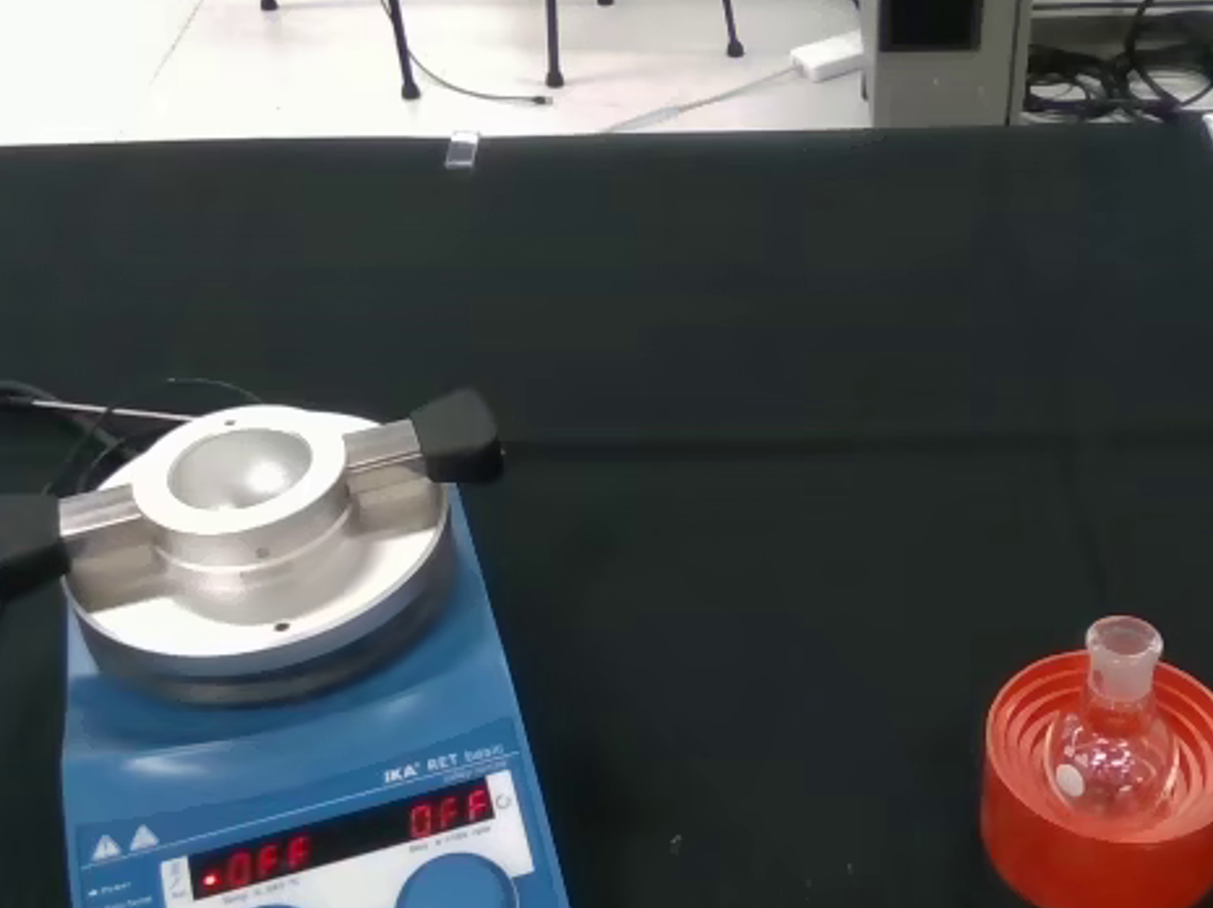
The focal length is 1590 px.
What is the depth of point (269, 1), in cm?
291.7
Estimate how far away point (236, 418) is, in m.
0.628
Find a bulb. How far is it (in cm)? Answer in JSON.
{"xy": [1107, 744], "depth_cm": 58.3}
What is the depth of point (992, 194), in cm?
100.5
